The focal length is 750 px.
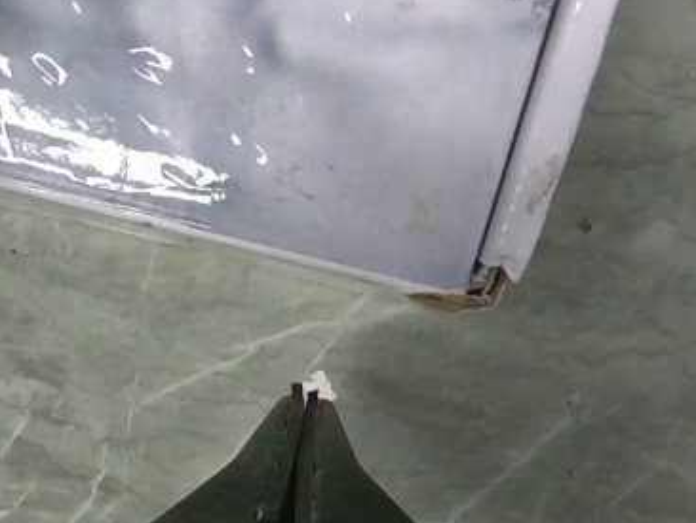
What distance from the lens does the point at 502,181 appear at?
0.10m

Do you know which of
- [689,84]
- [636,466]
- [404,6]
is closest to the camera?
[404,6]

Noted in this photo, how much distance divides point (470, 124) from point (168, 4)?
3.9 centimetres

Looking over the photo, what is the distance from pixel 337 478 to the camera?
0.320ft

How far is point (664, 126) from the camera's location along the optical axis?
5.97 inches

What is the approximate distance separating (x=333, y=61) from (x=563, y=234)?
0.08 metres

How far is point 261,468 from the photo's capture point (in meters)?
0.10

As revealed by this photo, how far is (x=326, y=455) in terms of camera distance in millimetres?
107

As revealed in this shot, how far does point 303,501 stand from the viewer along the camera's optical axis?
0.296 feet

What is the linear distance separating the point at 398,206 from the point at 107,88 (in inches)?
1.56

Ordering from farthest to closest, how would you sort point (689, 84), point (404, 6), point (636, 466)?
point (636, 466), point (689, 84), point (404, 6)

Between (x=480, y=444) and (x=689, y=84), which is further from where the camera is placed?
(x=480, y=444)

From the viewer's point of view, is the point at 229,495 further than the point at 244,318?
No

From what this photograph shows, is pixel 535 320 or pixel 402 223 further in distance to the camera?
pixel 535 320

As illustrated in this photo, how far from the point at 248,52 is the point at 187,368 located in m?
0.10

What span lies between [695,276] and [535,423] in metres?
0.05

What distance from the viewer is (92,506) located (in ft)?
0.61

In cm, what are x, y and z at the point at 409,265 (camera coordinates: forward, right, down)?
(9.9, 0.8, 0.1)

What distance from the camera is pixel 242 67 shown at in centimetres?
9.4

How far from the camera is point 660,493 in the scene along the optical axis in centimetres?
17.4

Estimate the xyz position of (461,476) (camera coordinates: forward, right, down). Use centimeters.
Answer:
(17.6, 2.7, 5.1)

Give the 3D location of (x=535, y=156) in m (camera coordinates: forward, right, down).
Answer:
(0.094, 0.023, -0.013)

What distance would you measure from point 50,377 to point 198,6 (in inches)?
4.58
